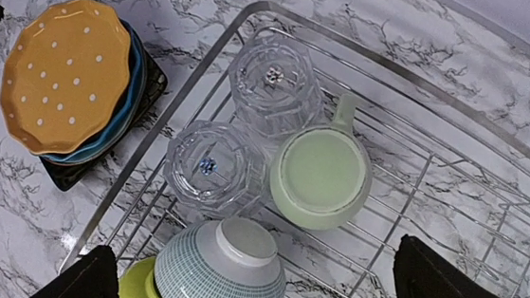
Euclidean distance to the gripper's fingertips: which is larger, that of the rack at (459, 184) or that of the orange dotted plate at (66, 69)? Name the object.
the orange dotted plate

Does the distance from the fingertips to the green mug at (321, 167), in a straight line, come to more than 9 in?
no

